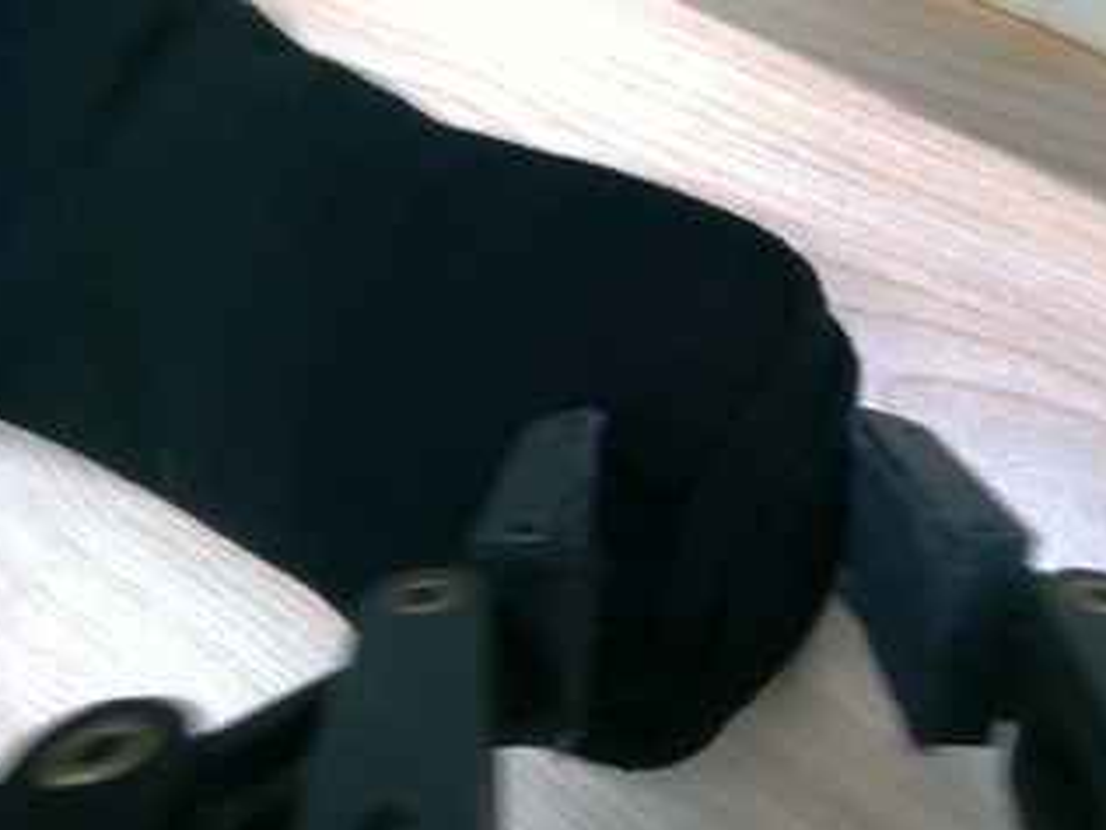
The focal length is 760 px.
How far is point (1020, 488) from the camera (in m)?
0.118
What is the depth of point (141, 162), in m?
0.139
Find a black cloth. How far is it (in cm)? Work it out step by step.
Location: (267, 288)
Endpoints: (239, 540), (464, 133)
Size in the image = √((464 - 239)² + (540 - 133)²) = 465 px
Real size ≈ 7.7 cm
Distance from the camera = focal length · real size / size in the image = 760 · 7.7 / 465 = 12.6 cm
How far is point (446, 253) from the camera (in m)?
0.125
